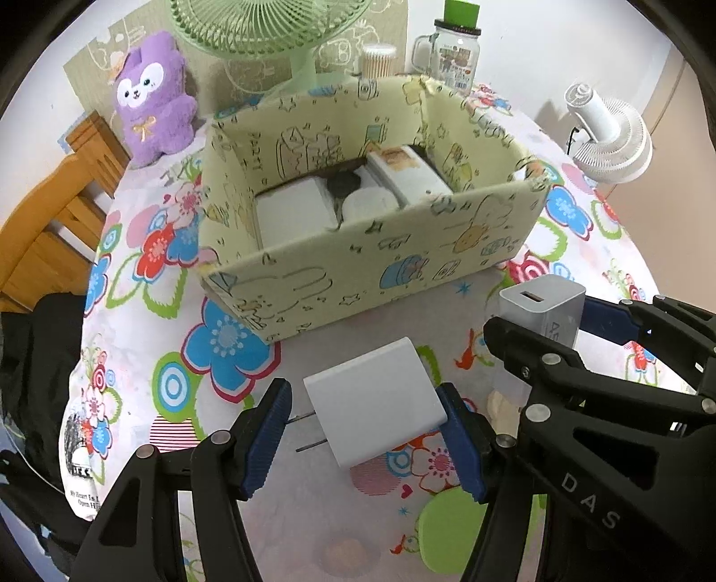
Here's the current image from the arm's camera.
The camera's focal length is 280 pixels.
The actual distance between the point at (360, 145) and the point at (496, 182) is close to 12.6 centimeters.
The point at (477, 308) lies at a distance from the point at (259, 327) of about 15.4 centimeters.
The range from the camera to the point at (496, 182) is 16.2 centimeters.
Measured from the camera, the point at (477, 308) is 19.6 centimeters away.
The distance from the camera to the point at (147, 305) is 20.4 centimeters.
The distance between the lens and the point at (259, 327) is 15.3 centimeters.
In this image, the depth of the point at (505, 207) is roughly 12.1 centimeters.
For the point at (509, 316) versus the point at (360, 145), the deeper object is the point at (360, 145).
